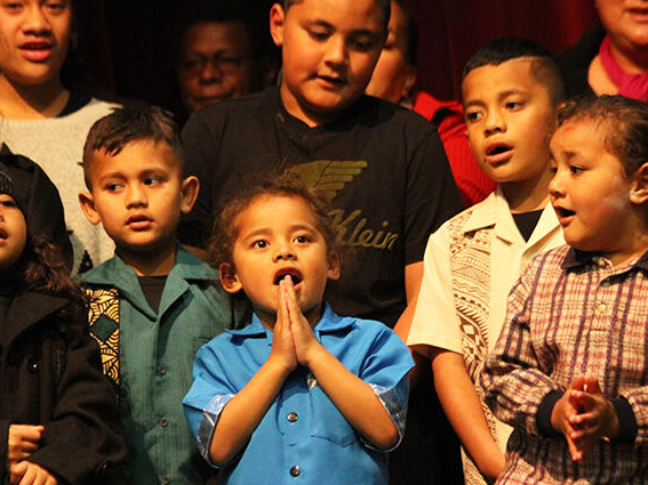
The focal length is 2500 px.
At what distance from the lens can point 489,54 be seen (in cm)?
657

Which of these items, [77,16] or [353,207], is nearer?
[353,207]

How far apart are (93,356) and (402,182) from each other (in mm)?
1299

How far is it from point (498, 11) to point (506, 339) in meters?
3.73

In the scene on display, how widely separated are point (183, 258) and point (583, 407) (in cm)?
165

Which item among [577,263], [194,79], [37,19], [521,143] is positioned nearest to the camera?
[577,263]

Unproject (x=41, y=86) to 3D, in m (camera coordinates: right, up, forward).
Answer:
(-0.86, 0.48, 7.57)

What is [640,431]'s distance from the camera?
16.1 feet

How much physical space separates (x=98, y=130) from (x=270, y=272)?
88 cm

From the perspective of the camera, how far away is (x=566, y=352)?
17.0ft

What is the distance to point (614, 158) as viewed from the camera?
17.4 feet

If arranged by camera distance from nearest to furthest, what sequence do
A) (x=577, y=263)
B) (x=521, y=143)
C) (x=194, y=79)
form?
1. (x=577, y=263)
2. (x=521, y=143)
3. (x=194, y=79)

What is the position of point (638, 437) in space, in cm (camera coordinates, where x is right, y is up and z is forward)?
(62, -39, 492)

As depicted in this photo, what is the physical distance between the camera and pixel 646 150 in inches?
210

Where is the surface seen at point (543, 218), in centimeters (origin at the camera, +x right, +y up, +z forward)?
(54, 6, 617)

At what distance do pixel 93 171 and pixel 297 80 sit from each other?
75cm

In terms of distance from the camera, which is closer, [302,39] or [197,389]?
[197,389]

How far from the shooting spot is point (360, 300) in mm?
6441

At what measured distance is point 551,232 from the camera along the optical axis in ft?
20.0

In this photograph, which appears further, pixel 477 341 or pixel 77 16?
pixel 77 16

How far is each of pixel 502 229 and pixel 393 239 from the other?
0.38 metres

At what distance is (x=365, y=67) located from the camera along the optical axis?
22.2ft

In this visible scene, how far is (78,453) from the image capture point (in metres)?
5.30
